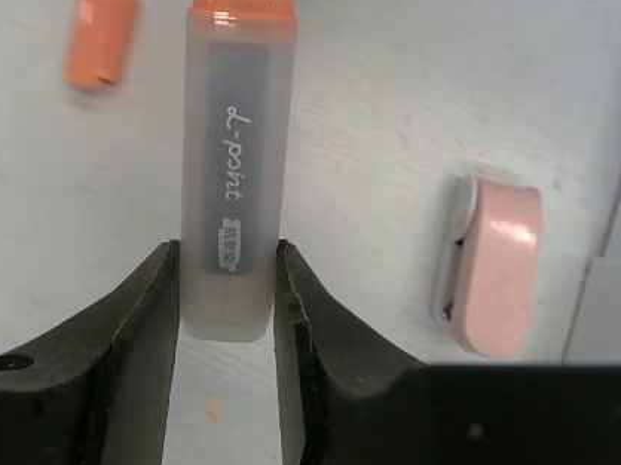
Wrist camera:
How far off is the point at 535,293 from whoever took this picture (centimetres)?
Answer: The camera is 24.8 cm from the point at 535,293.
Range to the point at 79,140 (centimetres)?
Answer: Close to 24.1 cm.
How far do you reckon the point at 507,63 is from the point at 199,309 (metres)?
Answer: About 0.172 m, straight-line.
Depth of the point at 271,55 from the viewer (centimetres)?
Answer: I'd say 11.7 cm.
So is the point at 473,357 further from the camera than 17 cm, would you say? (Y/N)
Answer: Y.
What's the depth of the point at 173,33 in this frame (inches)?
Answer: Roughly 9.4 in from the viewpoint.
